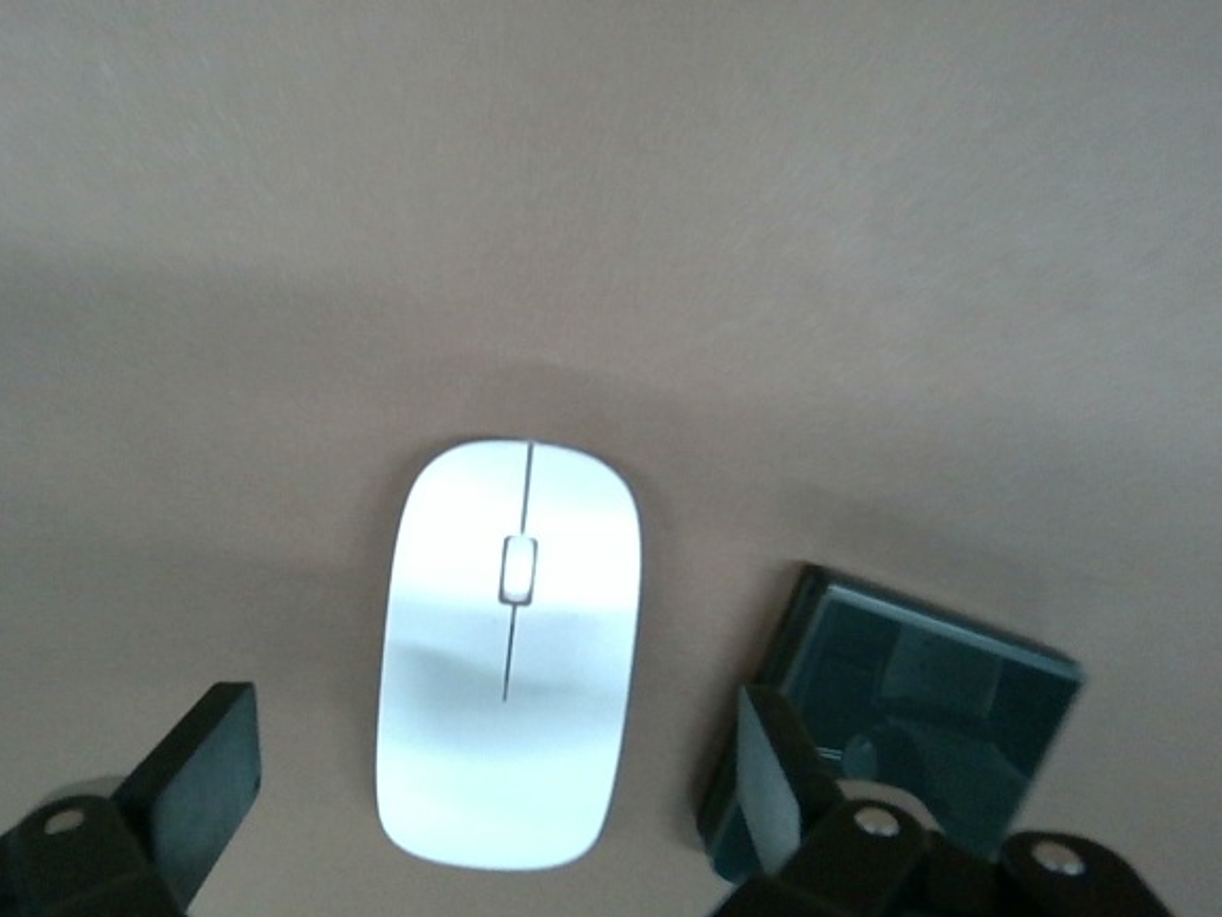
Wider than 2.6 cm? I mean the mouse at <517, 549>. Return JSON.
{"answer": true}
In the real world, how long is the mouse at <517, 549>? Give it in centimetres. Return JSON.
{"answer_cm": 10.0}
